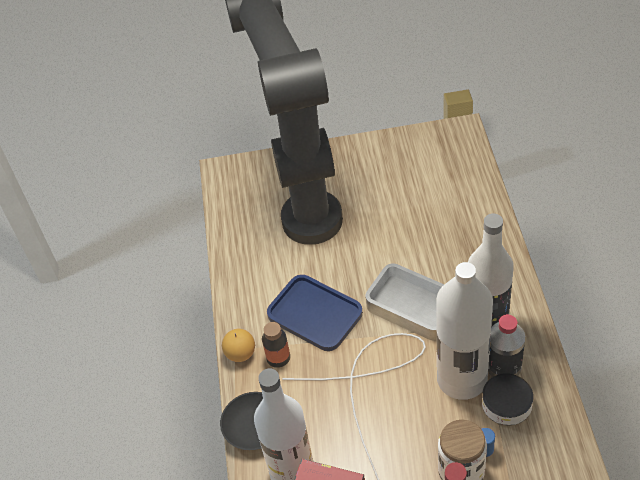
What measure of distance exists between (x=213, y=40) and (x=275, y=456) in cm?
257.5

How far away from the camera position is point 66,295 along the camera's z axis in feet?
10.234

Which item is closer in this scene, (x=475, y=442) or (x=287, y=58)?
(x=475, y=442)

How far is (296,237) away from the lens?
1.960 m

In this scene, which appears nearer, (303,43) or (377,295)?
(377,295)

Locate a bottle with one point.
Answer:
(463, 334)

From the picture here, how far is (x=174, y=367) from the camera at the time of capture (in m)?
2.913

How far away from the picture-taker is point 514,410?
165.8 cm

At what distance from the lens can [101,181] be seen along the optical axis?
3420 mm

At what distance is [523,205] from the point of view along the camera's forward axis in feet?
10.428

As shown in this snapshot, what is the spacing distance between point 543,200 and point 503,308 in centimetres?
154.9

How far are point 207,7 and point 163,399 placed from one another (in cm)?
178.7

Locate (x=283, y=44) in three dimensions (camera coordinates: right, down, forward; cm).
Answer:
(-6.3, -33.6, 171.4)

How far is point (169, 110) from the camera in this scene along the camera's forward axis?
11.860ft

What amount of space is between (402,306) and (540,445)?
362 mm

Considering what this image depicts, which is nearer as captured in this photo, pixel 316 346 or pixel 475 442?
pixel 475 442

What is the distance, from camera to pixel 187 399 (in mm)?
2840

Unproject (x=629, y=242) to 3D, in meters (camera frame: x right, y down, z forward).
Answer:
(0.946, 0.008, 3.047)
